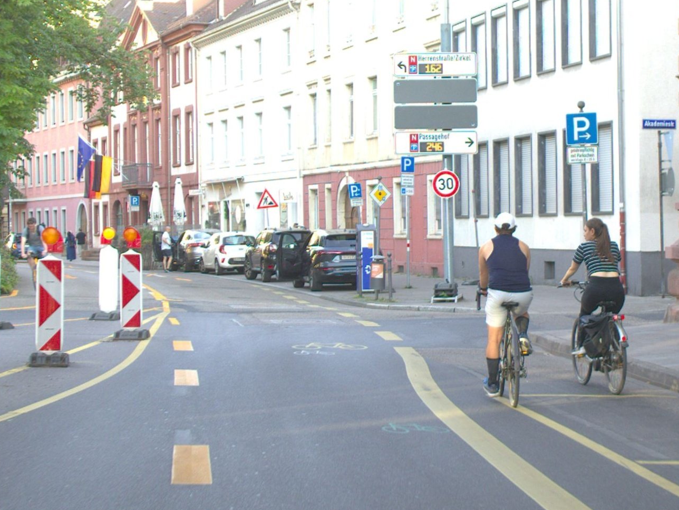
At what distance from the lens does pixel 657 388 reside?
17997mm

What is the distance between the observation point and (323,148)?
68548 mm

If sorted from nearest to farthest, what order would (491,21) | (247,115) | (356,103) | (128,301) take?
(128,301) → (491,21) → (356,103) → (247,115)

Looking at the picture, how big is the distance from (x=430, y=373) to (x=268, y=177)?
57.0m

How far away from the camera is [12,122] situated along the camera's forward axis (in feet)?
131

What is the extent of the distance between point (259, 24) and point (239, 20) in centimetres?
158

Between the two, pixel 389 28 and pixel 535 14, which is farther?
pixel 389 28

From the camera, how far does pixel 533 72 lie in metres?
46.2

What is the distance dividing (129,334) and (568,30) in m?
21.5

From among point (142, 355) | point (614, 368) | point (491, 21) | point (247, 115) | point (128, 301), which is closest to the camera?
point (614, 368)

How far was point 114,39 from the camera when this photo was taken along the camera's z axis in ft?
174

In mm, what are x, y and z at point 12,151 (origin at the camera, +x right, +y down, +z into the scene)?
(-7179, -2255, 39594)

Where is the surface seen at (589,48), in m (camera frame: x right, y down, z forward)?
(5.87, -4.82, 42.49)

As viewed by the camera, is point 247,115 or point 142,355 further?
point 247,115

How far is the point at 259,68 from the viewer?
76638 millimetres

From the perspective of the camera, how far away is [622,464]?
39.1 ft

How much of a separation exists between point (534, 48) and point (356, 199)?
1838cm

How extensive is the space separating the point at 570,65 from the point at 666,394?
26.7 m

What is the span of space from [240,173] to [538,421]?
214 feet

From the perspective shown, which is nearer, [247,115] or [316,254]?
[316,254]

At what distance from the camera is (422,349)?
22899 millimetres

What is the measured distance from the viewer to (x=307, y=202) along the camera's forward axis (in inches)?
2793

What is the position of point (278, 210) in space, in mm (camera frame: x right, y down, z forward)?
(-2562, -1828, 75734)
